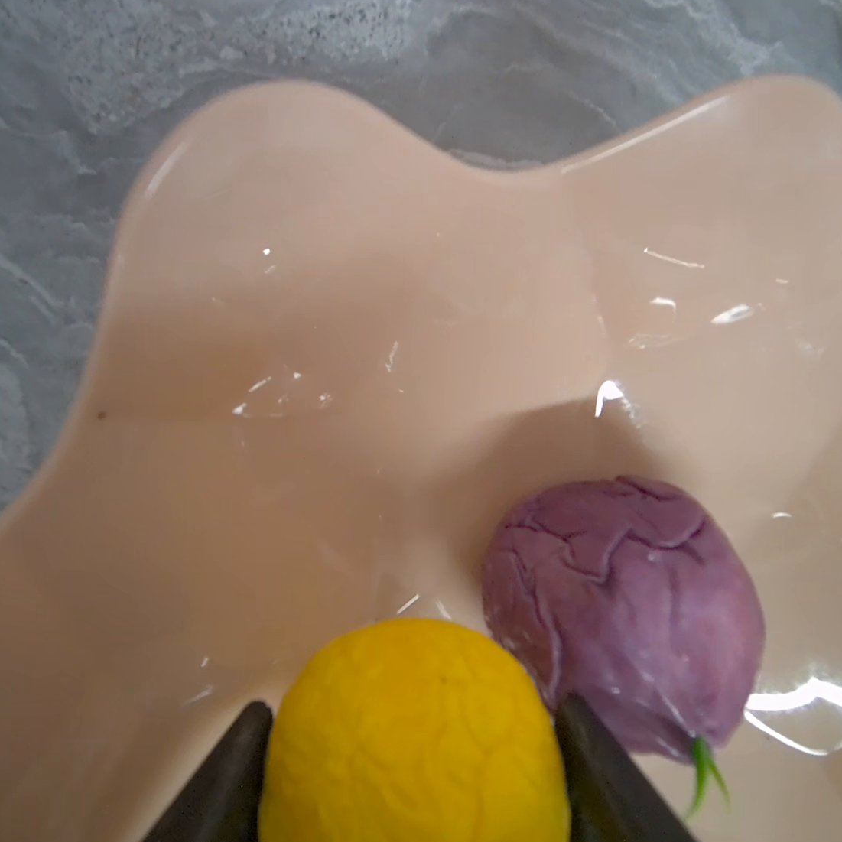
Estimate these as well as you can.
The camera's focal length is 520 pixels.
[request] If the small purple ball at (x=623, y=611) drifted to the right in the image and the small yellow ball at (x=409, y=772) didn't move, would the two get closer horizontally?
[reply] no
[request] If you cropped inward from the right edge of this photo, which would be cut off first, the small purple ball at (x=623, y=611) or the small yellow ball at (x=409, y=772)?
[reply] the small purple ball
